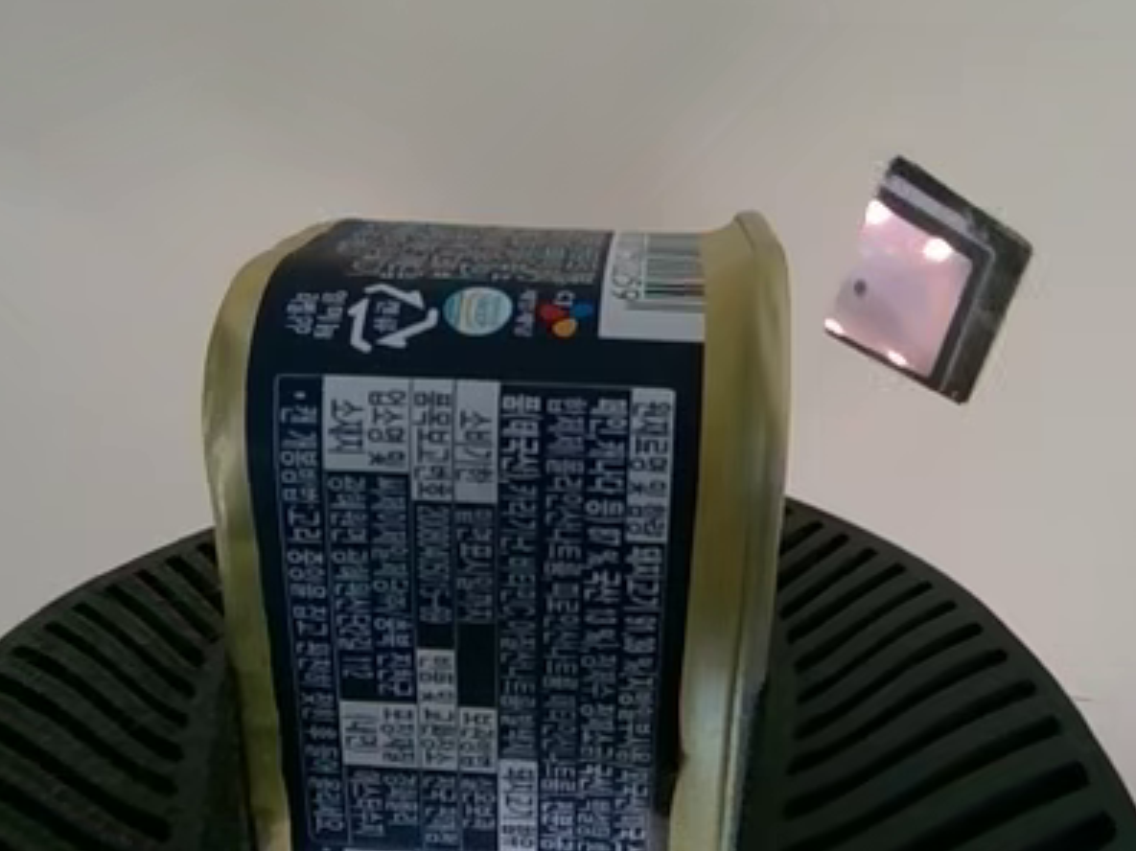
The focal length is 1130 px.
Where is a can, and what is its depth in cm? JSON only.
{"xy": [493, 444], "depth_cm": 9.3}
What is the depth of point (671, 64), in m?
0.26
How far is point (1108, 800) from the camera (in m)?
0.08
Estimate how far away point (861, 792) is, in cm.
8.6
